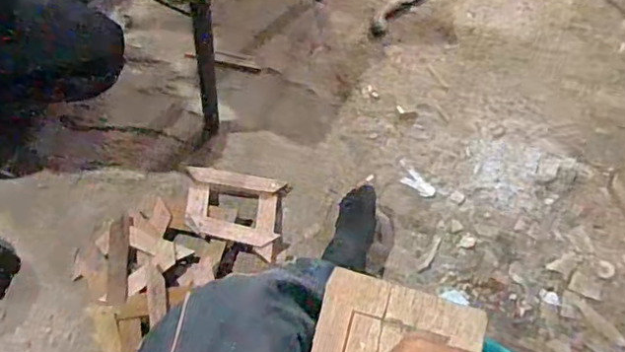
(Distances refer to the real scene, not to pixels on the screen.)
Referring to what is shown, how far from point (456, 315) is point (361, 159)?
720 millimetres

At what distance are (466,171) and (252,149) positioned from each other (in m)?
0.435

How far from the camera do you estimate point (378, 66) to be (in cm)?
130.8

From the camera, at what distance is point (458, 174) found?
1236 mm

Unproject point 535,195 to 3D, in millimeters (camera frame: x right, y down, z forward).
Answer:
(428, 42, 1221)

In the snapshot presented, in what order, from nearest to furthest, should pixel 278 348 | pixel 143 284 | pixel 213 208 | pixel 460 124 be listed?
pixel 278 348
pixel 143 284
pixel 213 208
pixel 460 124

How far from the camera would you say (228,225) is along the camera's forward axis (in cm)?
108.6

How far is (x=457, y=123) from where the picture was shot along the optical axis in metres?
1.288

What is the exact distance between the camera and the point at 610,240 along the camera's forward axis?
3.853ft

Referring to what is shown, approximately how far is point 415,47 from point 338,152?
0.318m

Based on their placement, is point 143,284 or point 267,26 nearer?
point 143,284

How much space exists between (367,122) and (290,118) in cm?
16.3

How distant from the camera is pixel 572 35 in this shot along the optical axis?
55.86 inches

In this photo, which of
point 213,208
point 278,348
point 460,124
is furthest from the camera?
point 460,124

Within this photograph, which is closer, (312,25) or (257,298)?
(257,298)

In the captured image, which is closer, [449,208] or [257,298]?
[257,298]

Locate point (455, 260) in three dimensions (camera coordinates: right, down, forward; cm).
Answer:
(26.4, 16.3, 115.3)

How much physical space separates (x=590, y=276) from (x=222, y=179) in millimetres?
708

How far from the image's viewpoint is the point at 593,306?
3.754 feet

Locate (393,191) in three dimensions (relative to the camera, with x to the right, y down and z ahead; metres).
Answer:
(0.154, 0.034, 1.198)

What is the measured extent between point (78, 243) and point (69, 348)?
0.196 meters

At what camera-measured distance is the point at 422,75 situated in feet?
4.327

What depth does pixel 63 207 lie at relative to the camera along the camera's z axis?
3.626ft
